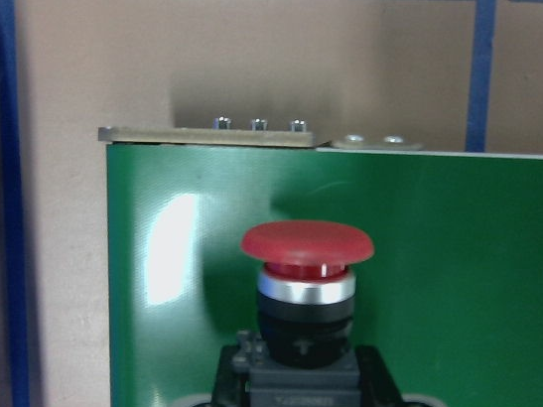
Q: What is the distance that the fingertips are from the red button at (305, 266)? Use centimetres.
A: 4.9 centimeters
